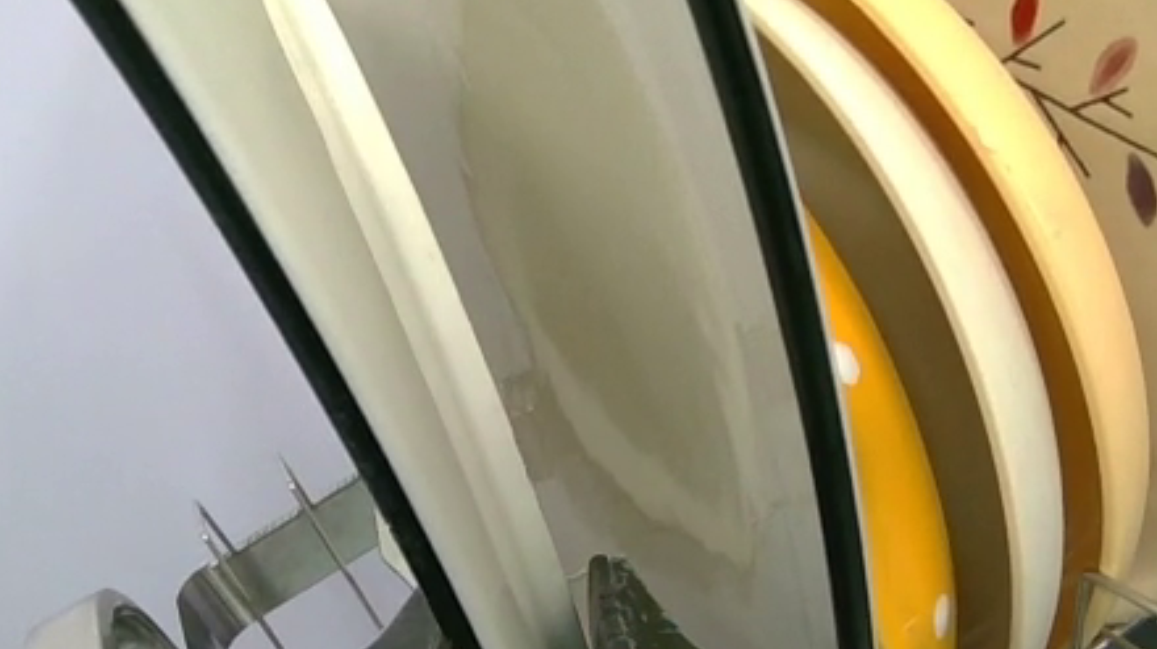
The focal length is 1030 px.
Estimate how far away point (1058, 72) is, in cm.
20.0
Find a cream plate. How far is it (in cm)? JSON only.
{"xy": [882, 190], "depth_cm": 15.2}
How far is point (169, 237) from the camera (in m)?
0.498
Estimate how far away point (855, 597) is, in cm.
12.2
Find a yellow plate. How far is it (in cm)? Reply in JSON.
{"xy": [911, 571], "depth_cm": 15.8}
